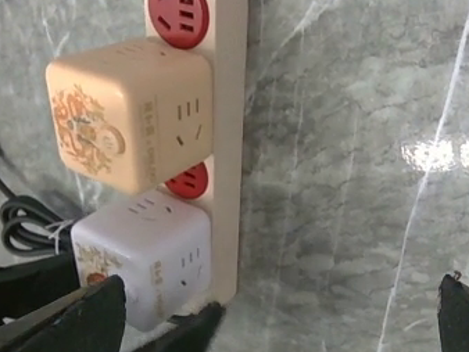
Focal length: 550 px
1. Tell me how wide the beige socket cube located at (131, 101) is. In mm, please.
Around 78 millimetres across.
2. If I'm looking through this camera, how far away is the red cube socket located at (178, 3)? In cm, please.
I'd estimate 26.7 centimetres.
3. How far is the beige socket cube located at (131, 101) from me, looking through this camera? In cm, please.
The camera is 23.4 centimetres from the beige socket cube located at (131, 101).
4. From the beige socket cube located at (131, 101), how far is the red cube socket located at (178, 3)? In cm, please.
Estimated: 6.7 centimetres.
